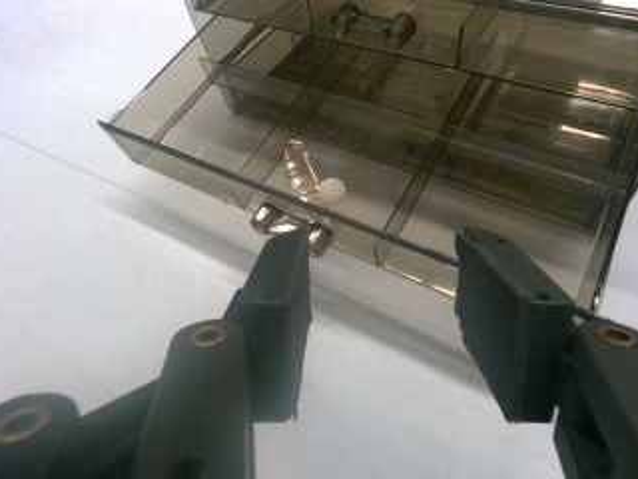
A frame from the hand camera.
Range to the spot at pixel (339, 398)? (Unit: metres) Format: JSON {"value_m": 0.180}
Compare the spot at pixel (451, 322) with the spot at pixel (250, 260): which one is closer to the camera? Format: JSON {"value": "spot at pixel (451, 322)"}
Is it the case that the spot at pixel (6, 276) lies farther from the camera than the spot at pixel (266, 328)? Format: JSON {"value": true}
Is the spot at pixel (373, 324) in front of the spot at pixel (617, 96), as seen from the camera? Format: JSON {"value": false}
